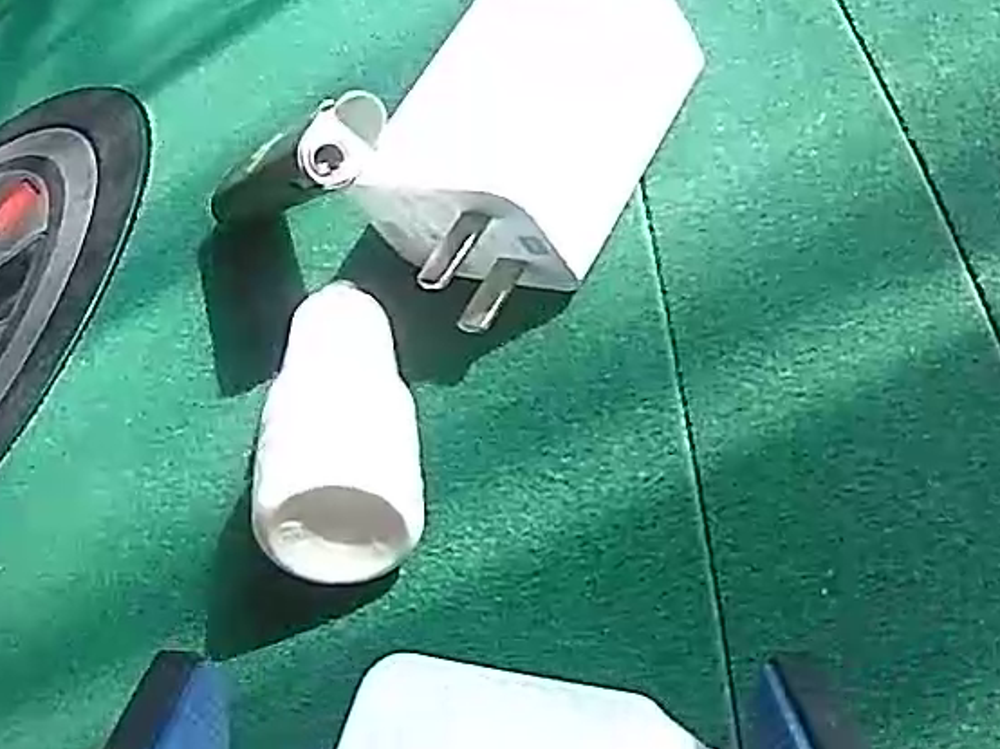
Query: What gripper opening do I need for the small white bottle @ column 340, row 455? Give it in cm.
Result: 2.6 cm
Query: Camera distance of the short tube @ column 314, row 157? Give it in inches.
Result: 7.9 in
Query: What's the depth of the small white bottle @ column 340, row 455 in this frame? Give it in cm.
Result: 16.6 cm
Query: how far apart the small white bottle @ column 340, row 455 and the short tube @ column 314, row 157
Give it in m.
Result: 0.063 m
